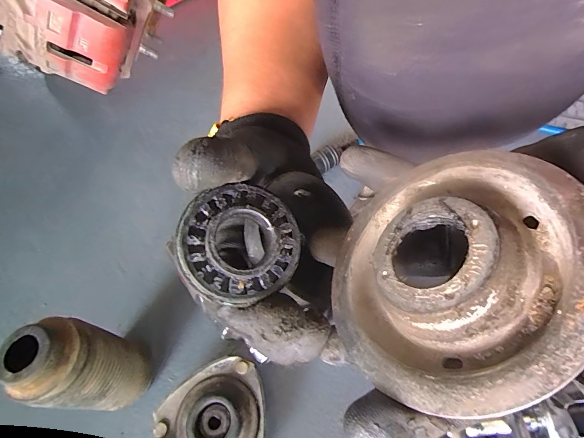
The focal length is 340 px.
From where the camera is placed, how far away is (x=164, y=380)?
17.17 inches

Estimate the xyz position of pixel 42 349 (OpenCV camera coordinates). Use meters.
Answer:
(-0.209, 0.110, 0.299)

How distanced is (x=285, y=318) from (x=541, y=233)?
0.319ft

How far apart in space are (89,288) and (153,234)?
0.117 meters

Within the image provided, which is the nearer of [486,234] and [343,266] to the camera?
[486,234]

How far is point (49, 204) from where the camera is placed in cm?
59.7

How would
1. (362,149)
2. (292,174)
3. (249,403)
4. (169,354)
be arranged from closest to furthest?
1. (362,149)
2. (292,174)
3. (249,403)
4. (169,354)

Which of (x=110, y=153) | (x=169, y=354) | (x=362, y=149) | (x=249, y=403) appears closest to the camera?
(x=362, y=149)

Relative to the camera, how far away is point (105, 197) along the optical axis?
610mm

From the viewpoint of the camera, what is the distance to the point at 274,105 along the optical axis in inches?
9.89

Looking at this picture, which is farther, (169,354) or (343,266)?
(169,354)

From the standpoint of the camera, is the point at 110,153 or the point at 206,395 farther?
the point at 110,153

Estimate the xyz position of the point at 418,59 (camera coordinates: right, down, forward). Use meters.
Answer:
(0.054, -0.067, 0.143)

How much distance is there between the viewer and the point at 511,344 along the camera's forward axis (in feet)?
0.363

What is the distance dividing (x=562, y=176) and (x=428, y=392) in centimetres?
8.6

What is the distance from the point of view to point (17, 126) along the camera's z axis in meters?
0.672

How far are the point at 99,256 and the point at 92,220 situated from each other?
75 mm

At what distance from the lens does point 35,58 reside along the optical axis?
40.5 centimetres

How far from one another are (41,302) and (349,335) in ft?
1.745

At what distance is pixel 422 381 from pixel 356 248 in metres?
0.066

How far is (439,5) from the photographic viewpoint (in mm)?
119

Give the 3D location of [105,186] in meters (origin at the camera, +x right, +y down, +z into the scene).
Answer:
(-0.327, -0.056, 0.622)

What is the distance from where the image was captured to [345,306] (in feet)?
0.500
